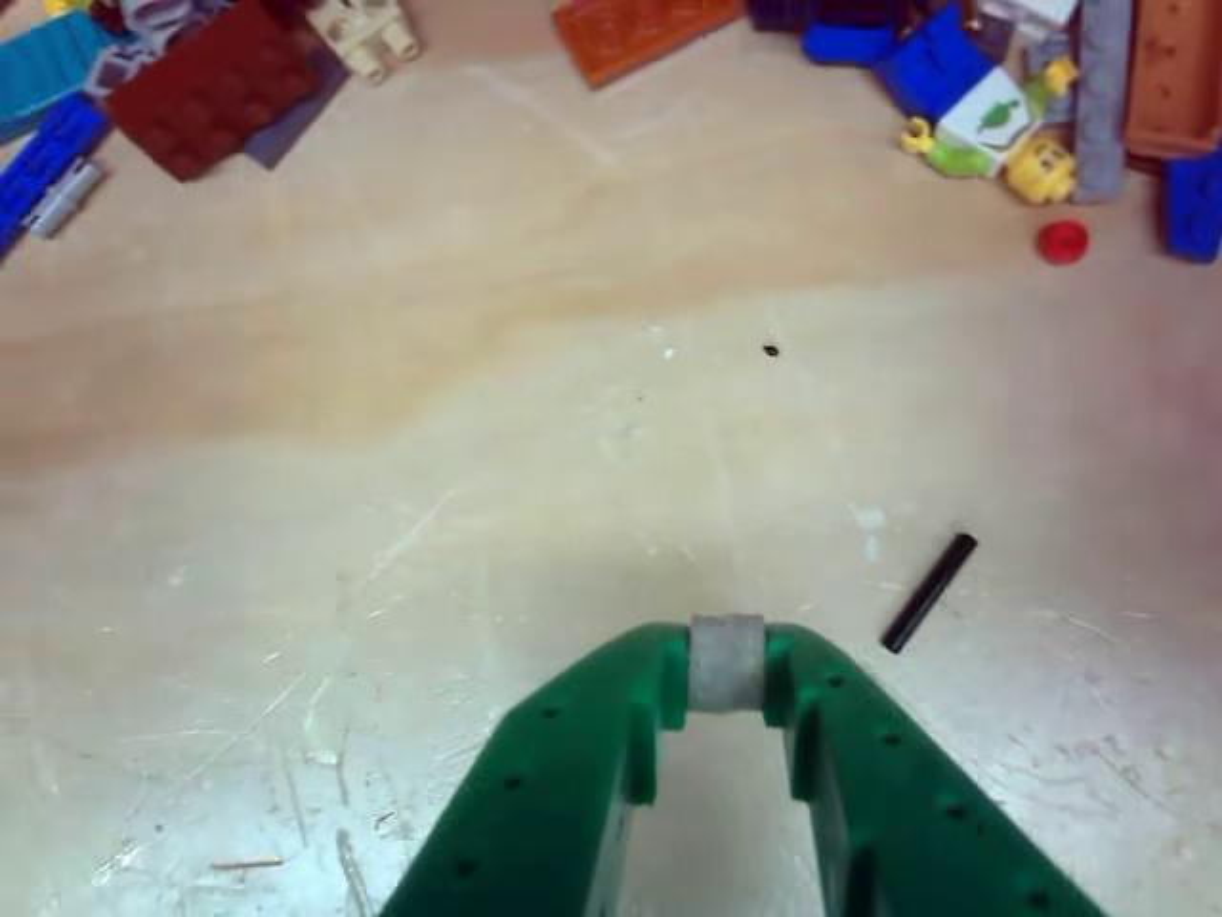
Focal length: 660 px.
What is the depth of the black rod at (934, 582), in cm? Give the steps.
Real span: about 3.7 cm
Edges: (888, 648), (969, 535)
Apparent span = sqrt((969 - 888)^2 + (648 - 535)^2) = 139 px
Distance from the camera = focal length * real span / apparent span = 660 * 3.7 / 139 = 17.6 cm
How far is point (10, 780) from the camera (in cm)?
18.1
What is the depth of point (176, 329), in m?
0.194
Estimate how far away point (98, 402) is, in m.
0.192
